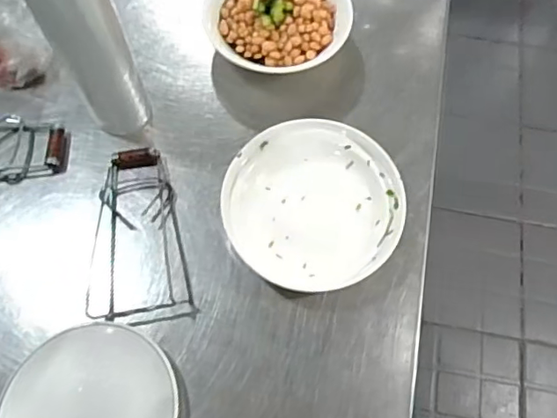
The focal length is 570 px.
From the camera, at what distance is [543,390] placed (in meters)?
1.336

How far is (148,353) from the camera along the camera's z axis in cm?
58.5

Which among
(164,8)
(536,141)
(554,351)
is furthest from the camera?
(536,141)

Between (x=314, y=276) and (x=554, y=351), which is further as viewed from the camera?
(x=554, y=351)

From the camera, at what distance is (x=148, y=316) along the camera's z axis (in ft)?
2.014

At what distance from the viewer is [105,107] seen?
2.183ft

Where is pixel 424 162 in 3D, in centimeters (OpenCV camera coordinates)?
(17.6, -5.7, 67.1)

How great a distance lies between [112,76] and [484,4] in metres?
1.506

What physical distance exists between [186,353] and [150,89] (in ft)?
1.047

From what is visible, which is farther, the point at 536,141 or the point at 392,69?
the point at 536,141

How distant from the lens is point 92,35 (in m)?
0.539

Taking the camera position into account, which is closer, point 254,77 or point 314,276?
point 314,276

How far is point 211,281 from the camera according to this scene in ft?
2.069

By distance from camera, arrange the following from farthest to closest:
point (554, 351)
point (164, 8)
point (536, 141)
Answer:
1. point (536, 141)
2. point (554, 351)
3. point (164, 8)

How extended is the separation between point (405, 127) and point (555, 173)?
1041 mm

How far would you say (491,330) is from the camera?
138.2cm

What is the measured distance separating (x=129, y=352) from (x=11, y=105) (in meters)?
0.352

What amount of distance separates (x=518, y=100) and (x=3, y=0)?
143.4cm

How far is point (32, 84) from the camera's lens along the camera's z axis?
720mm

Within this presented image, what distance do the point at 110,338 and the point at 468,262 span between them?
106.2 centimetres

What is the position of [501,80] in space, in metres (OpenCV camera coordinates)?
(0.689, -0.397, 1.684)

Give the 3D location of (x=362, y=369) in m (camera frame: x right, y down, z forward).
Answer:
(0.086, 0.160, 0.600)

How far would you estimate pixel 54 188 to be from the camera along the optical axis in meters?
0.666
